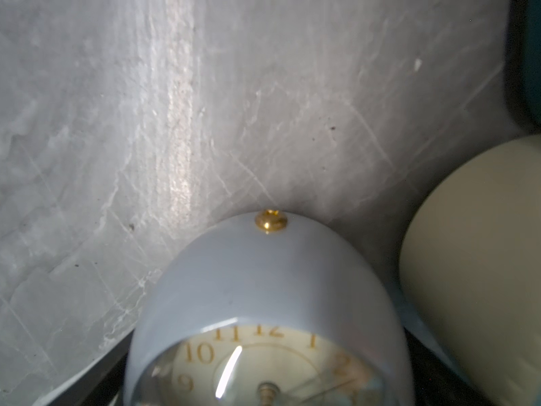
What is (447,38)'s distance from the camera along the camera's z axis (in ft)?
0.23

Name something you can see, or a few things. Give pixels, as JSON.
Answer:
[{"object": "pale-blue alarm clock", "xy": [260, 274]}]

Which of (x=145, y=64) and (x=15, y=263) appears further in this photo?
(x=15, y=263)

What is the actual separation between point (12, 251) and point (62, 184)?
0.154 feet

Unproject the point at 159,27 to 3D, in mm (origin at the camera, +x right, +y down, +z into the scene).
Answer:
(-37, -54, 74)

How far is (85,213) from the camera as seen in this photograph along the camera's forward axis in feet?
0.32

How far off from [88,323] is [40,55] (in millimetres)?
117

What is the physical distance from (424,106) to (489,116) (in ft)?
0.07

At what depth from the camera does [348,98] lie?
79mm

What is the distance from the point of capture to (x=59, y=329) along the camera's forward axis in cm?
12.4

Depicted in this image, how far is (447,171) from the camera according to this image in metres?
0.09

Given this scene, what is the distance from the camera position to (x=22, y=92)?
8.3 centimetres

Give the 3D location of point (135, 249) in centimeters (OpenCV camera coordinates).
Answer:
(-6.2, 1.9, 10.4)

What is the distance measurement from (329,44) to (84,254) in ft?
0.43

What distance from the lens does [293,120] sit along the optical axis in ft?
0.27

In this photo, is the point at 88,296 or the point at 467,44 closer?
the point at 467,44

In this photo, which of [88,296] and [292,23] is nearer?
[292,23]

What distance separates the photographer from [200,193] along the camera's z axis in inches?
3.69
